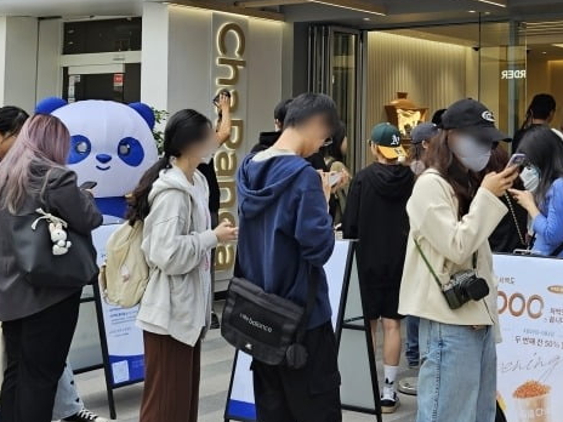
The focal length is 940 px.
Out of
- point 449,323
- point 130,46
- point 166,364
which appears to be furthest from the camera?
point 130,46

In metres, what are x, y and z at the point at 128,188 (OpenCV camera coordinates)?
(-1.24, -0.19, 7.87)

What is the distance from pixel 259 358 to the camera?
3.80 metres

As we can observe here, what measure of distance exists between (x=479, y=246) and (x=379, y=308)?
7.77 feet

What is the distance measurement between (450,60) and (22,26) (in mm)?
5635

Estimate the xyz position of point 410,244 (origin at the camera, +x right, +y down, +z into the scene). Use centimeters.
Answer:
(52, 13, 377)

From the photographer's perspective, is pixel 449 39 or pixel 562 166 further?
pixel 449 39

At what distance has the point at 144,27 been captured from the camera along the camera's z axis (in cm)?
1040

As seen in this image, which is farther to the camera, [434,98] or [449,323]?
[434,98]

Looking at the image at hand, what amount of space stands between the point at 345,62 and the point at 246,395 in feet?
20.6

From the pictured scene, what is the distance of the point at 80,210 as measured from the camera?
15.8 ft

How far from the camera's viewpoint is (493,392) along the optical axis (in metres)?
3.78

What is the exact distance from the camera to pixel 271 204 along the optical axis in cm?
383

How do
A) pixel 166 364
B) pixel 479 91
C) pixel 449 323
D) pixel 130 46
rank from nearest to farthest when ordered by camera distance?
pixel 449 323
pixel 166 364
pixel 479 91
pixel 130 46

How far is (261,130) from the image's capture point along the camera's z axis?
36.4 feet

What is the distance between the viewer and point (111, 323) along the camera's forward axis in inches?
258

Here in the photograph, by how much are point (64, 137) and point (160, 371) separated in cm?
135

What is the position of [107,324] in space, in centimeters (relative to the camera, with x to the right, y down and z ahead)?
(-115, 75, 653)

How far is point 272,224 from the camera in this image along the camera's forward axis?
3.86 m

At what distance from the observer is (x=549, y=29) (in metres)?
9.41

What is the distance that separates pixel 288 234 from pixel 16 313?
1722 millimetres

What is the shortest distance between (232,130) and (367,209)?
191 inches

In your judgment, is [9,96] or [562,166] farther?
[9,96]
